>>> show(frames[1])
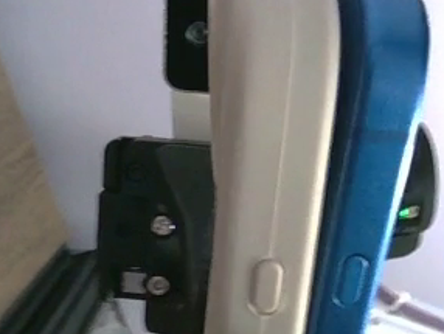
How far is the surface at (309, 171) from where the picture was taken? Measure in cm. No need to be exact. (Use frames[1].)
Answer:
7 centimetres
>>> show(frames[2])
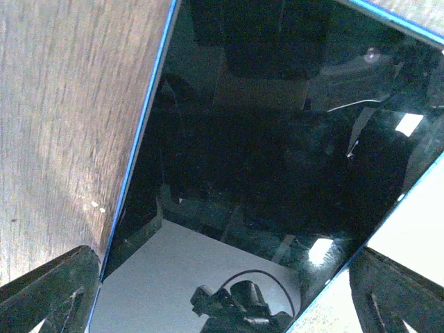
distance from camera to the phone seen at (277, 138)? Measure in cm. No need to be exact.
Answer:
7 centimetres
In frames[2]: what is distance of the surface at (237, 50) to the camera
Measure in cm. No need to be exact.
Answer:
7 centimetres
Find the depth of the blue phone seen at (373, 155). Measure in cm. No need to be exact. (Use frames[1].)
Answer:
7 centimetres
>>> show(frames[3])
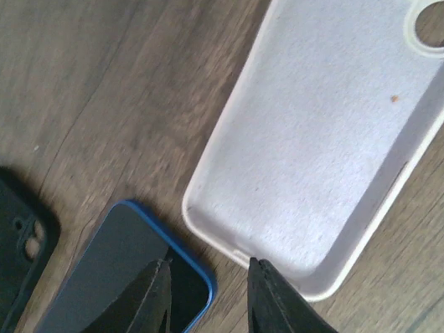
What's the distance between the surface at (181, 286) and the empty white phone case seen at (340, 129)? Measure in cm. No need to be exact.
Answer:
10 centimetres
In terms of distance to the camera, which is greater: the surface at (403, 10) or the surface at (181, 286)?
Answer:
the surface at (181, 286)
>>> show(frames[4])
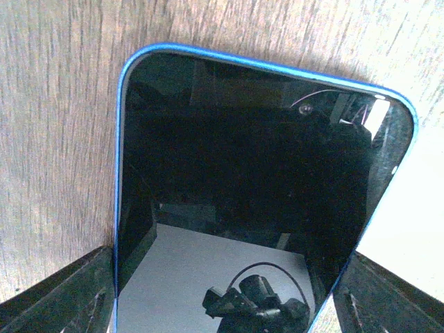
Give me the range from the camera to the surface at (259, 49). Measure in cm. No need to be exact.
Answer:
7 centimetres
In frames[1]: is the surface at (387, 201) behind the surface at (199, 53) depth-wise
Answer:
no
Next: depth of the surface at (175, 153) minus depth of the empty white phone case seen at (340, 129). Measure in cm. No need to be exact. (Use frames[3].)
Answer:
3 centimetres
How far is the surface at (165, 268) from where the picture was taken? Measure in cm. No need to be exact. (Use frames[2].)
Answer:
10 centimetres
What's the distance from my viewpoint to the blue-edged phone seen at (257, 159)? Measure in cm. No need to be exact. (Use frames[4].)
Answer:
7 centimetres
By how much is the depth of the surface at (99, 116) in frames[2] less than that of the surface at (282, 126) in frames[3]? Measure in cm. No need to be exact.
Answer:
6 centimetres
